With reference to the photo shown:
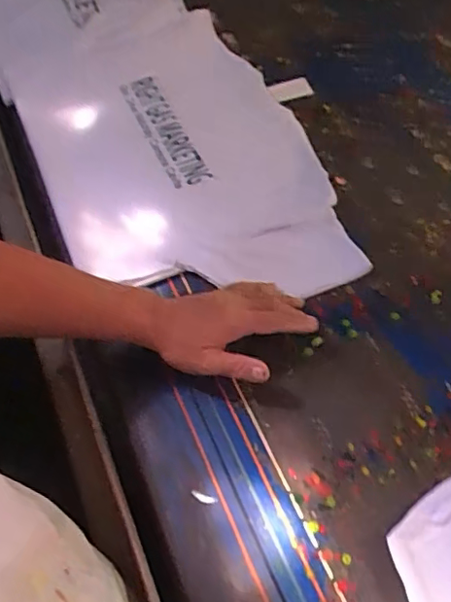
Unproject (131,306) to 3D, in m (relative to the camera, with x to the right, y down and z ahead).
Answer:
(-0.094, 0.006, 0.565)

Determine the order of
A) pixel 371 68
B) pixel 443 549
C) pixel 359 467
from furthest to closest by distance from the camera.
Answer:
pixel 371 68 → pixel 359 467 → pixel 443 549

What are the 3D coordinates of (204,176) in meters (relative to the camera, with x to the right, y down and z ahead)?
(-0.028, -0.171, 0.778)

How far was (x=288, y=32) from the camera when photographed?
3.523ft

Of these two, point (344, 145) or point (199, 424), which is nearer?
point (199, 424)

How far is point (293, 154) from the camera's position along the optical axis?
78.5 cm

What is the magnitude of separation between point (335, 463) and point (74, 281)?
1.042 feet

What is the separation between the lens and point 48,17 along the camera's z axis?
1.02m

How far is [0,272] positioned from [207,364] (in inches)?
8.36

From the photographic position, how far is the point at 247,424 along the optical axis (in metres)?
0.57

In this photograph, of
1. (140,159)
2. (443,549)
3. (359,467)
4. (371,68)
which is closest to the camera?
(443,549)

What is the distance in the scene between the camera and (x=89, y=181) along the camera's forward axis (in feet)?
2.60

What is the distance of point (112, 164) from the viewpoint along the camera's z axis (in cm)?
80.1

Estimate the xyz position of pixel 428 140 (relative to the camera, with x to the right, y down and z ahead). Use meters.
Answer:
(0.293, -0.231, 0.803)

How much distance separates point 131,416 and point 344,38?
720 millimetres

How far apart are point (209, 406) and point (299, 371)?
0.350ft

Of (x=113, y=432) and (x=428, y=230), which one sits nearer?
(x=113, y=432)

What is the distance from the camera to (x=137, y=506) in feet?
1.78

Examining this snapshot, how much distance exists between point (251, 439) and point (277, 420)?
0.03 meters

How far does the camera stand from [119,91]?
899mm

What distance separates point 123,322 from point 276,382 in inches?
6.84

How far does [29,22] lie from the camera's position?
3.322ft
